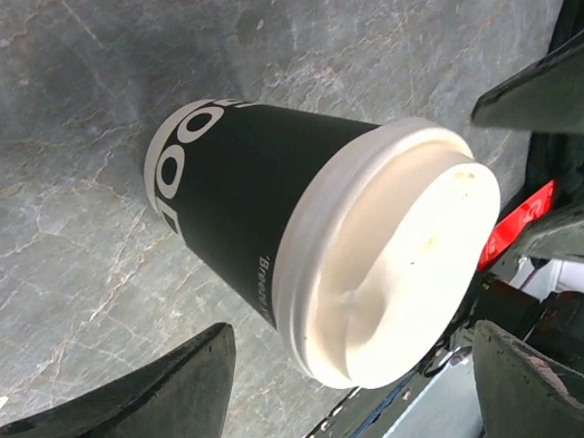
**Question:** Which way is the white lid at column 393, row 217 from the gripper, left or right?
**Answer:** Right, I think.

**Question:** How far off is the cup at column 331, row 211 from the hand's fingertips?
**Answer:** The cup at column 331, row 211 is 44 mm away.

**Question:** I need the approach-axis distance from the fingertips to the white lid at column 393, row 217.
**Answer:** 6 mm from the fingertips.

